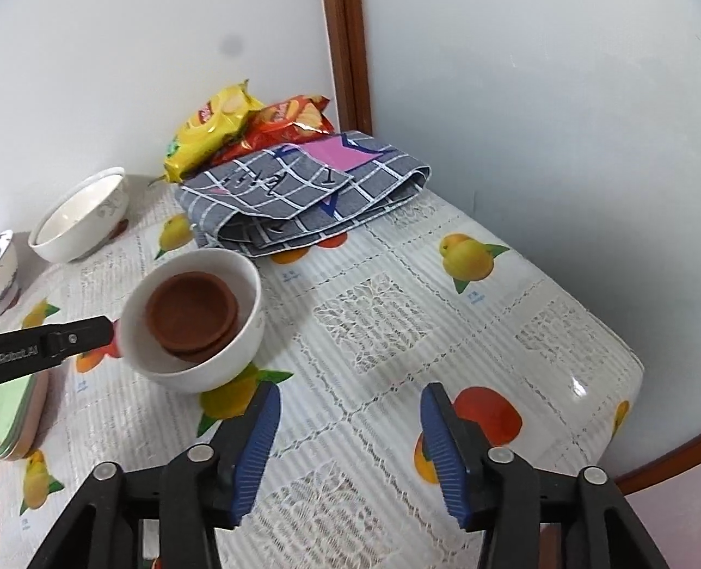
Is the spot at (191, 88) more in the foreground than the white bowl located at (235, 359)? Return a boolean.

False

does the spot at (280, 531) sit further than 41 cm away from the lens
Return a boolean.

False

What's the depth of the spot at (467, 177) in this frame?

The camera sees the spot at (467, 177) at a depth of 49.7 cm.

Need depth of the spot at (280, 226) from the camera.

From the viewpoint of this photo, the spot at (280, 226) is 33.3 cm away.

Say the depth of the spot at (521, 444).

From the lens, the spot at (521, 444) is about 19.0 cm away.

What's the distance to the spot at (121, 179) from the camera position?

The camera is separated from the spot at (121, 179) by 38.5 cm.

